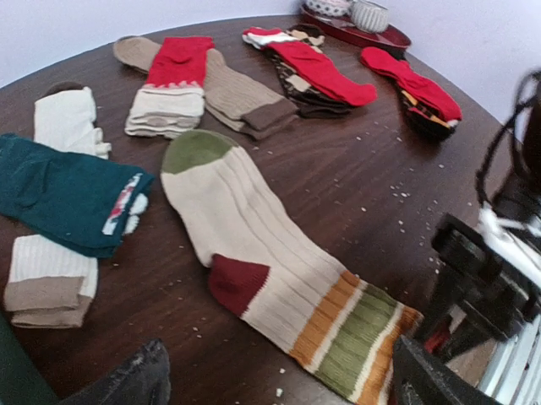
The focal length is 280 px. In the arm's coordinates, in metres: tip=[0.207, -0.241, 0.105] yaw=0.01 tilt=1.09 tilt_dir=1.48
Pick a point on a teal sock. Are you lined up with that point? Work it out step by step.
Teal sock: at (58, 191)
Going straight down, the gripper lands at: (256, 374)
Gap right in the picture ≈ -0.185 m
Gap up in the picture ≈ 0.118 m
Picture right, in the arm's axes = (cos(yaw), sin(yaw)) = (cos(0.01), sin(0.01)) = (1.000, 0.010)
Picture up, in the arm's axes = (-sin(yaw), cos(yaw)) = (-0.010, 1.000)
Move = gap right × picture right + gap up × picture up = -0.185 × (1.000, 0.010) + 0.118 × (-0.010, 1.000) = (-0.186, 0.116) m
Goal = tip + move = (0.207, -0.241) + (-0.186, 0.116) = (0.021, -0.125) m
Distance to move = √((-0.186)² + 0.116²) = 0.219 m
Lined up (within 0.02 m)? 0.219 ≥ 0.02, so no
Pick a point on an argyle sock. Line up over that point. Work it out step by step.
Argyle sock: at (292, 82)
Going straight down, the gripper lands at: (256, 374)
Gap right in the picture ≈ 0.028 m
Gap up in the picture ≈ 0.350 m
Picture right, in the arm's axes = (cos(yaw), sin(yaw)) = (cos(0.01), sin(0.01)) = (1.000, 0.010)
Picture up, in the arm's axes = (-sin(yaw), cos(yaw)) = (-0.010, 1.000)
Move = gap right × picture right + gap up × picture up = 0.028 × (1.000, 0.010) + 0.350 × (-0.010, 1.000) = (0.025, 0.350) m
Goal = tip + move = (0.207, -0.241) + (0.025, 0.350) = (0.232, 0.109) m
Distance to move = √(0.025² + 0.350²) = 0.351 m
Lined up already (within 0.02 m)? 0.351 ≥ 0.02, so no
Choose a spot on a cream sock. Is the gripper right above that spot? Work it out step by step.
Cream sock: at (46, 283)
Going straight down, the gripper lands at: (256, 374)
Gap right in the picture ≈ -0.165 m
Gap up in the picture ≈ 0.038 m
Picture right, in the arm's axes = (cos(yaw), sin(yaw)) = (cos(0.01), sin(0.01)) = (1.000, 0.010)
Picture up, in the arm's axes = (-sin(yaw), cos(yaw)) = (-0.010, 1.000)
Move = gap right × picture right + gap up × picture up = -0.165 × (1.000, 0.010) + 0.038 × (-0.010, 1.000) = (-0.165, 0.036) m
Goal = tip + move = (0.207, -0.241) + (-0.165, 0.036) = (0.042, -0.205) m
Distance to move = √((-0.165)² + 0.036²) = 0.169 m
Lined up (within 0.02 m)? 0.169 ≥ 0.02, so no
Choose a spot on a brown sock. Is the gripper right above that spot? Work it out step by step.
Brown sock: at (233, 98)
Going straight down, the gripper lands at: (256, 374)
Gap right in the picture ≈ -0.044 m
Gap up in the picture ≈ 0.284 m
Picture right, in the arm's axes = (cos(yaw), sin(yaw)) = (cos(0.01), sin(0.01)) = (1.000, 0.010)
Picture up, in the arm's axes = (-sin(yaw), cos(yaw)) = (-0.010, 1.000)
Move = gap right × picture right + gap up × picture up = -0.044 × (1.000, 0.010) + 0.284 × (-0.010, 1.000) = (-0.047, 0.284) m
Goal = tip + move = (0.207, -0.241) + (-0.047, 0.284) = (0.160, 0.043) m
Distance to move = √((-0.047)² + 0.284²) = 0.288 m
Lined up (within 0.02 m)? 0.288 ≥ 0.02, so no
